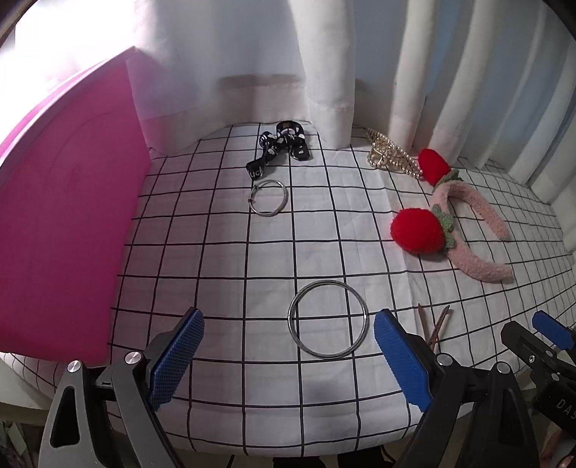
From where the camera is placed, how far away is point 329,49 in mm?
200

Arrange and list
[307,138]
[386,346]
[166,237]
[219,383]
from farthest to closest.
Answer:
[307,138]
[166,237]
[219,383]
[386,346]

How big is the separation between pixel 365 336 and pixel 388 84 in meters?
0.317

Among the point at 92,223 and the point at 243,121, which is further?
the point at 243,121

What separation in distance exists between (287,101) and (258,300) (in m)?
0.307

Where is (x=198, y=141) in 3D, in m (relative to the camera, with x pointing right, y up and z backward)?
(-0.142, 0.149, -0.332)

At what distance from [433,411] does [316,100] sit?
325mm

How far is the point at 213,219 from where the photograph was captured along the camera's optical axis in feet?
0.816

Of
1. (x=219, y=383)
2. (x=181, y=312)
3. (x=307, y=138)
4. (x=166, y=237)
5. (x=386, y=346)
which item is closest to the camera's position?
(x=386, y=346)

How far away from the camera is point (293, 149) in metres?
0.310

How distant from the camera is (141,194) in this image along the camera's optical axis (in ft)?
0.888

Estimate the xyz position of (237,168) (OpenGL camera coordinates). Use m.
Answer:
(-0.067, 0.087, -0.295)

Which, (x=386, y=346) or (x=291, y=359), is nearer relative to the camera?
(x=386, y=346)

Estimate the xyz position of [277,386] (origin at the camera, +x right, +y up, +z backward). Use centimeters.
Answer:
(-0.9, -12.3, -15.9)

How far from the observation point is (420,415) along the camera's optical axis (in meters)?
0.134

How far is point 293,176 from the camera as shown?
28.7 centimetres

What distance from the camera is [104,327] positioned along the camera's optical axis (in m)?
0.163

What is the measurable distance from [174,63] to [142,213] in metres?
0.198

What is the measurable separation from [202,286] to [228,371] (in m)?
0.082

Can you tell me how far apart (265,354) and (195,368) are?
0.063 metres

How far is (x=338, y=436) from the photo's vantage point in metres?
0.131

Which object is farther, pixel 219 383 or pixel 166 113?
pixel 166 113

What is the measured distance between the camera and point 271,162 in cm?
30.1
